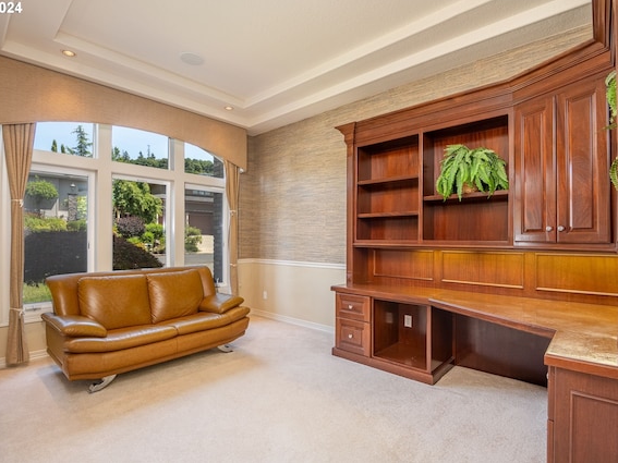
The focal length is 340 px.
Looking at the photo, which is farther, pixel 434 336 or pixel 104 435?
pixel 434 336

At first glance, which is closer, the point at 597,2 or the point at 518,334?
the point at 597,2

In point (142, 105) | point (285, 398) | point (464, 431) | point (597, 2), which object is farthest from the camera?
point (142, 105)

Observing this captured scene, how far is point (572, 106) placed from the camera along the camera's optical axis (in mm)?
2272

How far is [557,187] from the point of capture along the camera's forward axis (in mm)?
2352

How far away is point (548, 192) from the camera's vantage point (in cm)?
241

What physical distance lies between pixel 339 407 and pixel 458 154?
231 cm

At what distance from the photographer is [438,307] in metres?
2.80

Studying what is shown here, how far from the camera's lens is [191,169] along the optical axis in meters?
5.01

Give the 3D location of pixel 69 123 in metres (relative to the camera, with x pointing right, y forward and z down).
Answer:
(-2.71, 3.95, -1.22)

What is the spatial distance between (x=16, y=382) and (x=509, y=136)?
469 cm

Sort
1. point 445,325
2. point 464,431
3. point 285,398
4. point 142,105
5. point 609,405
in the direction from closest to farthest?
point 609,405 → point 464,431 → point 285,398 → point 445,325 → point 142,105

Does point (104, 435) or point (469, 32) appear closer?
point (104, 435)

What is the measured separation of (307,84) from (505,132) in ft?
7.37

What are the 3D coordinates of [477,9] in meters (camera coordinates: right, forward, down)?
(1.36, 2.66, -1.78)

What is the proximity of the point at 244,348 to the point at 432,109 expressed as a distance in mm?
3244

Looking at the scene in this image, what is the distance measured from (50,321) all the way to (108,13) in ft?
8.96

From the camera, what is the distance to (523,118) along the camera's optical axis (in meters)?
2.60

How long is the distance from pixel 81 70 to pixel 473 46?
3933 mm

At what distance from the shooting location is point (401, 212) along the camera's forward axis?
339cm

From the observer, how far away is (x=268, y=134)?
5.47 metres

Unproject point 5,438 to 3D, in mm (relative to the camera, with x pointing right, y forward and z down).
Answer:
(-1918, 2222, 1314)

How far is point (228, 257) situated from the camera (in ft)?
17.5
